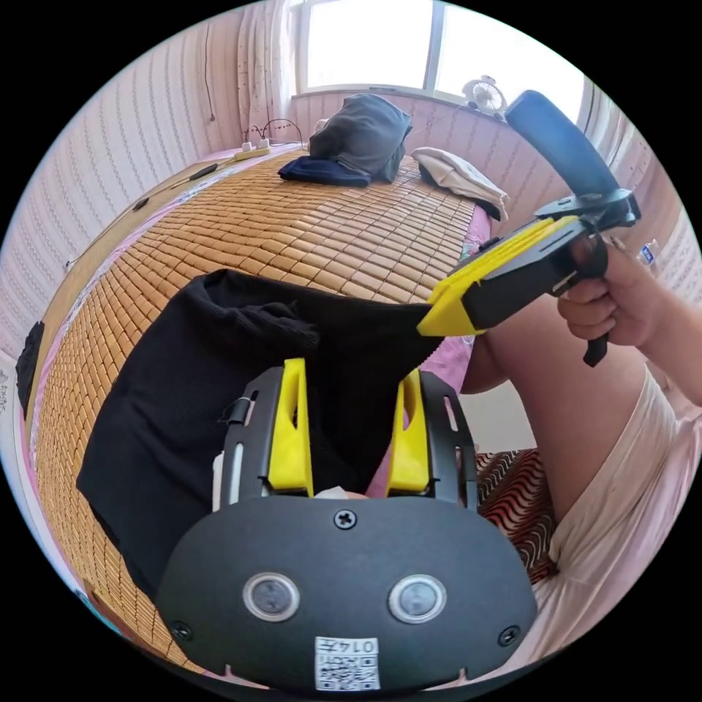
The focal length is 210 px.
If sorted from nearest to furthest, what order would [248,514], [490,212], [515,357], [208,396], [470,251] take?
[248,514], [208,396], [515,357], [470,251], [490,212]

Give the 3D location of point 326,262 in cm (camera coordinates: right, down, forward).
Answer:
(-4.2, -14.0, 28.4)

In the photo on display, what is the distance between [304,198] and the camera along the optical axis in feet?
1.27

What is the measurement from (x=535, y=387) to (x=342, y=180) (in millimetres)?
593

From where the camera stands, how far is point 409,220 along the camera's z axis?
358mm

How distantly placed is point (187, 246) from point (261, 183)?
1.058 feet

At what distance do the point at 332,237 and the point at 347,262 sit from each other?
0.07 metres

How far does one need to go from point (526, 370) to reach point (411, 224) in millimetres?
332

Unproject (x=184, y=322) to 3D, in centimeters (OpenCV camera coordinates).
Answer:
(-21.3, -4.5, 20.4)

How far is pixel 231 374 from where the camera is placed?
0.634 feet

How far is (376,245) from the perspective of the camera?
311 mm

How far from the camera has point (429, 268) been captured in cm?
29.5

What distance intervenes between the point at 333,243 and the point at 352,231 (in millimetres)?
52

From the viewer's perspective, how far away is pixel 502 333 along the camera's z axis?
10.35 inches

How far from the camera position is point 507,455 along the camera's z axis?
0.34m

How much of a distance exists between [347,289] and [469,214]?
1.421 feet

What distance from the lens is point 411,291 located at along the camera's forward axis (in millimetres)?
271

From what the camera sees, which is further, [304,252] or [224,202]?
[224,202]

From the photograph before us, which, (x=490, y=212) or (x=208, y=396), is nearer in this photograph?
(x=208, y=396)

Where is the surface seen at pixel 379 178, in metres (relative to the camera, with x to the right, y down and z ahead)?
(0.066, -0.484, 0.426)

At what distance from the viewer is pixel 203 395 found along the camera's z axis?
0.581 feet

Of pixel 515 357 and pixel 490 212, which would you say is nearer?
pixel 515 357

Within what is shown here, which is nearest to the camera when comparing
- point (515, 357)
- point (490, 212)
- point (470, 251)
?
point (515, 357)
